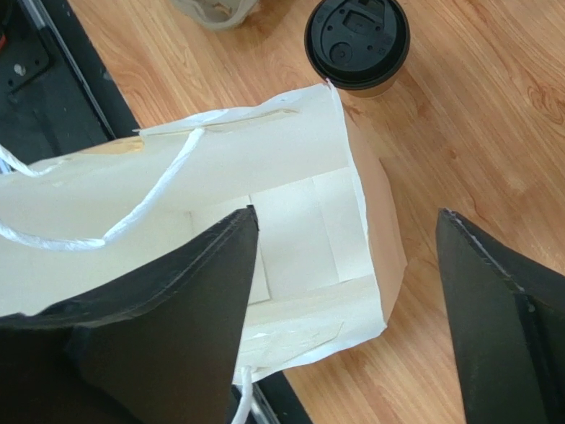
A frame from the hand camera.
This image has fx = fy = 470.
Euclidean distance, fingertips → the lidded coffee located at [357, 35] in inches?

Approx. 10.3 inches.

